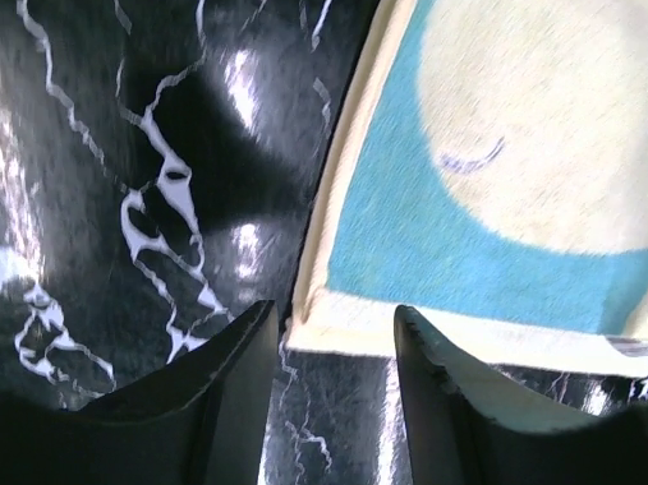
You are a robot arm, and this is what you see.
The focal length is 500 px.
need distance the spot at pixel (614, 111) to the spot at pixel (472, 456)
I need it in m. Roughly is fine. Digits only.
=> 0.20
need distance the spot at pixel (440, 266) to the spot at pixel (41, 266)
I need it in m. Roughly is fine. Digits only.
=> 0.15
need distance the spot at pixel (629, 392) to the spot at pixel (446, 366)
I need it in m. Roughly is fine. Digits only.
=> 0.29
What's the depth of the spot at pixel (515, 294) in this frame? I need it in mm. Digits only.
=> 232
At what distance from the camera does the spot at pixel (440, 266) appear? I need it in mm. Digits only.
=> 210
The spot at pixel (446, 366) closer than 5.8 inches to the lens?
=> Yes.
